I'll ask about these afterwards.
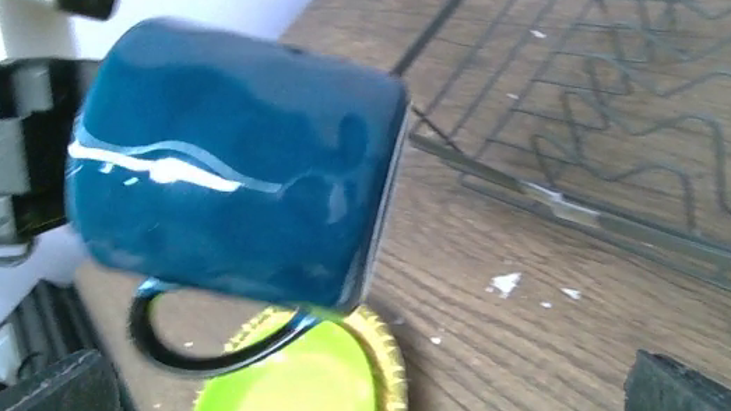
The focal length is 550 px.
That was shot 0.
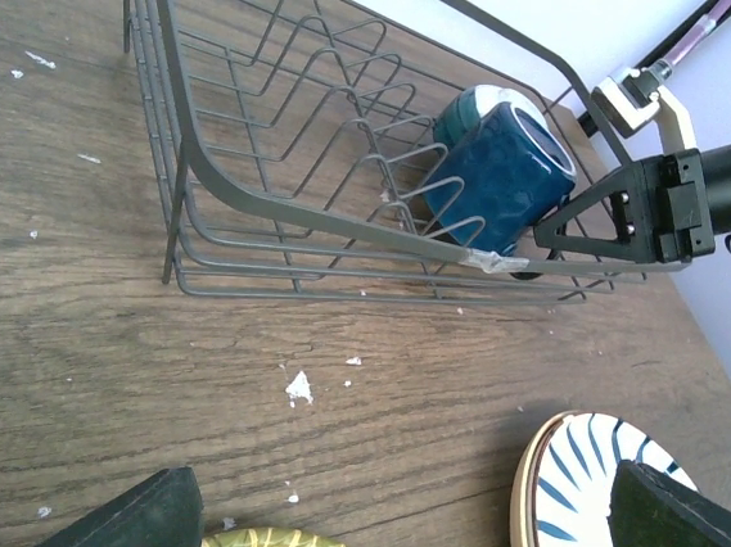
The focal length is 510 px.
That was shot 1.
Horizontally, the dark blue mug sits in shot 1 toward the right.
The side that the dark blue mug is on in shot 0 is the left.
